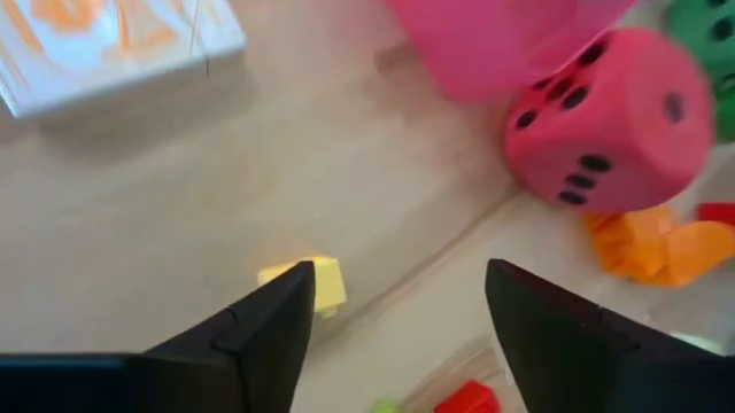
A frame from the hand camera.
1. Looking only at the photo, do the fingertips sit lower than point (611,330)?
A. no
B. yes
A. no
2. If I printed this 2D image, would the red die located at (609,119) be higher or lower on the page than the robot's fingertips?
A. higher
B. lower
A. higher
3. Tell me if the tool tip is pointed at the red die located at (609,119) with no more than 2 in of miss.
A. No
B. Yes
A. No
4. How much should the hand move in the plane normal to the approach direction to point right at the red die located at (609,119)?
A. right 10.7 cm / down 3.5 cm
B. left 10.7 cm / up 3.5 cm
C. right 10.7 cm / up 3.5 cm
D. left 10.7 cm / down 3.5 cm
C. right 10.7 cm / up 3.5 cm
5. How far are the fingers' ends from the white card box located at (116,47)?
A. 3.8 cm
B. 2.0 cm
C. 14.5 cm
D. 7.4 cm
C. 14.5 cm
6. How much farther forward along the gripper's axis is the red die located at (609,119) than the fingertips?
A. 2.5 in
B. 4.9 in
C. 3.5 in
C. 3.5 in
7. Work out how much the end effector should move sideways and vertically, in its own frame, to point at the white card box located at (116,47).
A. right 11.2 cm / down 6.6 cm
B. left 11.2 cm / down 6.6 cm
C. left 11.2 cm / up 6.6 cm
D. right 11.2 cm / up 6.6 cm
C. left 11.2 cm / up 6.6 cm
